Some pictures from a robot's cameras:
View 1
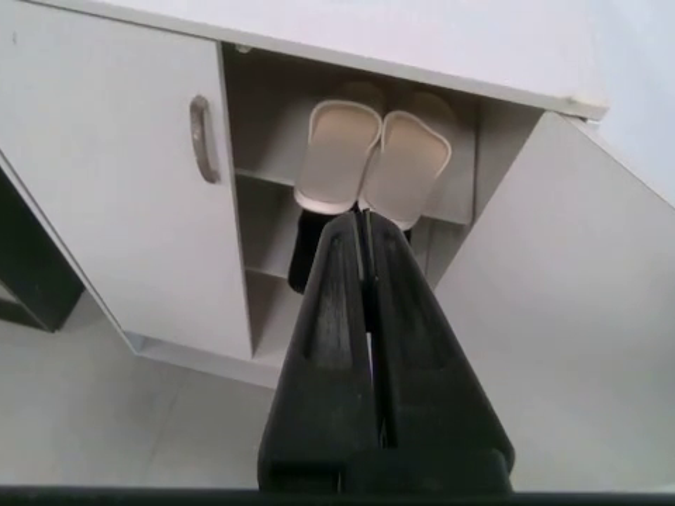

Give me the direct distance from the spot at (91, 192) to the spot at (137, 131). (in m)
0.156 m
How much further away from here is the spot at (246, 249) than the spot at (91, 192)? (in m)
0.104 m
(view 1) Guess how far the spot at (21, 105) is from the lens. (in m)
0.473 m
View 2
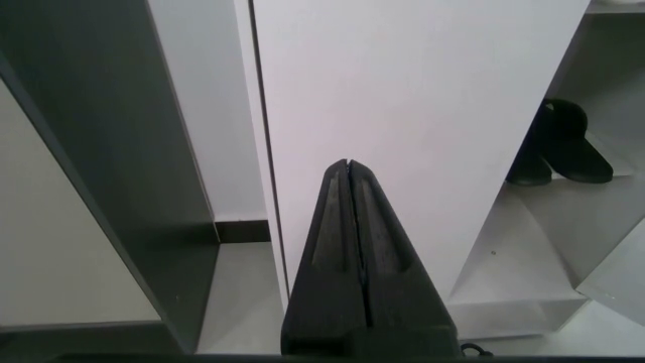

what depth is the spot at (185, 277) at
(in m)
0.536 m
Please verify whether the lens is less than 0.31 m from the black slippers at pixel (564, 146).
No
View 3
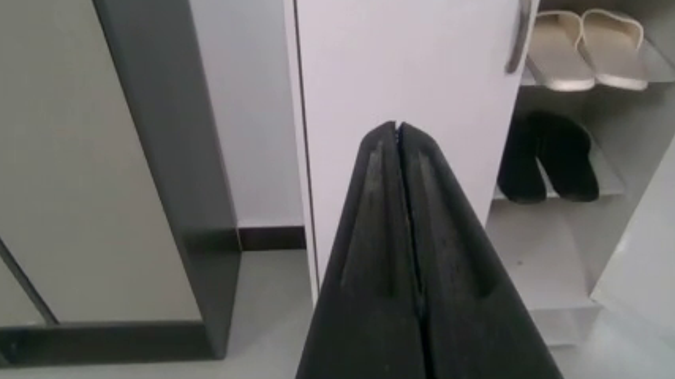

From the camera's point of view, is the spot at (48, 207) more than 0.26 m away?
Yes
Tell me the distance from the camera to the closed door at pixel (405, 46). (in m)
0.496 m
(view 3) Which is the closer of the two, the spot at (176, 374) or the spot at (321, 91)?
The spot at (321, 91)
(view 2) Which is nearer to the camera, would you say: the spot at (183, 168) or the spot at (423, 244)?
The spot at (423, 244)
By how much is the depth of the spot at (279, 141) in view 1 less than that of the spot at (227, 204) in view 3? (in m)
0.424 m
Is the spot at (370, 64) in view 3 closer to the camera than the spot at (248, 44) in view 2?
No
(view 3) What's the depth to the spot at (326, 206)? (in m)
0.643 m
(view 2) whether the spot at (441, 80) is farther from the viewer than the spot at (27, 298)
No
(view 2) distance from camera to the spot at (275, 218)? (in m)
0.336 m
